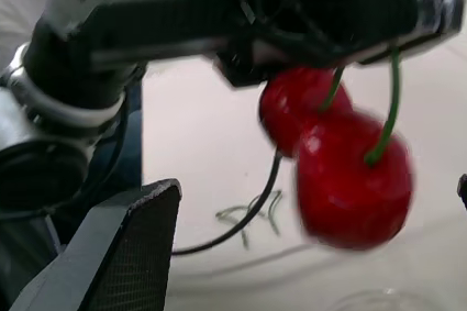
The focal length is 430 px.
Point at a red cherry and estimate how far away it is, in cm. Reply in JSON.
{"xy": [354, 202], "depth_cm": 8.2}
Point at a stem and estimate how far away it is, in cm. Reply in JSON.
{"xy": [376, 153], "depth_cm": 8.6}
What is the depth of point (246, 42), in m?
0.121
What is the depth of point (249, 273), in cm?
32.4
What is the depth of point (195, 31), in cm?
11.8
